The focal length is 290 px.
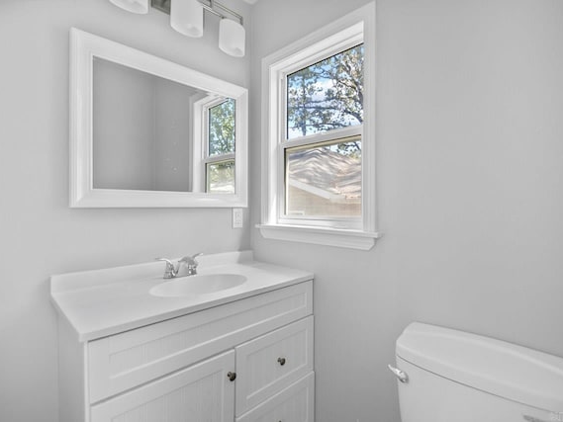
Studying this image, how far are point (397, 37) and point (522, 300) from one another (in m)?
1.06

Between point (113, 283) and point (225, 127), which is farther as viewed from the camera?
point (225, 127)

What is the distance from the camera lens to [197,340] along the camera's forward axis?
3.37 ft

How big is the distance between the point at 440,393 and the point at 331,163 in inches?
41.0

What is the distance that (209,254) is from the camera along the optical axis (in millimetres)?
1644

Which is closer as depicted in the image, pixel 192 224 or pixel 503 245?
pixel 503 245

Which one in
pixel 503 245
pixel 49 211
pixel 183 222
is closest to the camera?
pixel 503 245

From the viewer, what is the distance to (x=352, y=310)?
1.35 metres

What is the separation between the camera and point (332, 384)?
143cm

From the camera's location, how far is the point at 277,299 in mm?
1304

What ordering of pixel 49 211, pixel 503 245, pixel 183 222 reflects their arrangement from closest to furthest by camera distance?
pixel 503 245, pixel 49 211, pixel 183 222

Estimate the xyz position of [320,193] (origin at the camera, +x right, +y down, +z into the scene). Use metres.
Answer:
(0.21, -0.09, 1.57)

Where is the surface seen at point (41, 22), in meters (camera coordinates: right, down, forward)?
(-0.92, -0.72, 1.12)

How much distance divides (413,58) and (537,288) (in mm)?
906

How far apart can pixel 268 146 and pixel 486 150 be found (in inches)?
42.8

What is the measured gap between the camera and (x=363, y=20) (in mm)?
1287

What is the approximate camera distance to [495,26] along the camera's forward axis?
95 cm

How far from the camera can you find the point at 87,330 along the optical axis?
804 millimetres

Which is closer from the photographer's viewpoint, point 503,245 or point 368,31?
point 503,245

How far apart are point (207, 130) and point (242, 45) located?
0.48 meters

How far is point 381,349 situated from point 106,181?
138cm

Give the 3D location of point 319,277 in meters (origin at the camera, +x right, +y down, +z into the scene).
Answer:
(0.19, 0.34, 1.49)

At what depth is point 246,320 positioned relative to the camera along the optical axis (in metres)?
1.18
